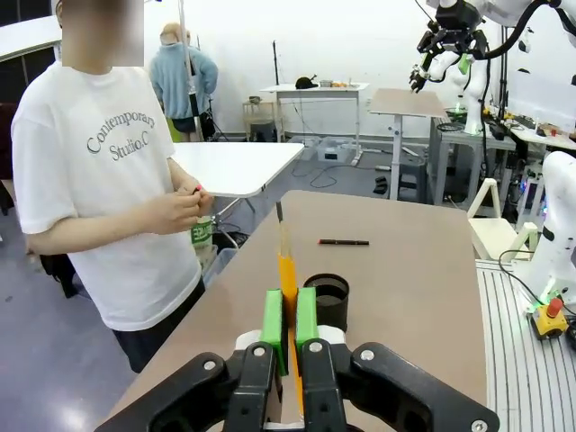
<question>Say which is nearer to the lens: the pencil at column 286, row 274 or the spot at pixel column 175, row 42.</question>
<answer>The pencil at column 286, row 274 is closest.</answer>
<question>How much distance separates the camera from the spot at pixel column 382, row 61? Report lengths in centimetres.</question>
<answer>Its depth is about 368.6cm.</answer>
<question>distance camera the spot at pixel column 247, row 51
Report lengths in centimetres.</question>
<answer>Close to 418.5cm.</answer>
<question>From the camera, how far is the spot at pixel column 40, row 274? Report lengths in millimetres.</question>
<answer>Roughly 2281mm.</answer>
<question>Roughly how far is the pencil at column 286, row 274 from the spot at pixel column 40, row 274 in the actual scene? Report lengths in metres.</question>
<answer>Somewhere around 3.128m.</answer>
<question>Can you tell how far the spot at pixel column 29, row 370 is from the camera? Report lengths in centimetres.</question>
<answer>Its depth is about 143.9cm.</answer>
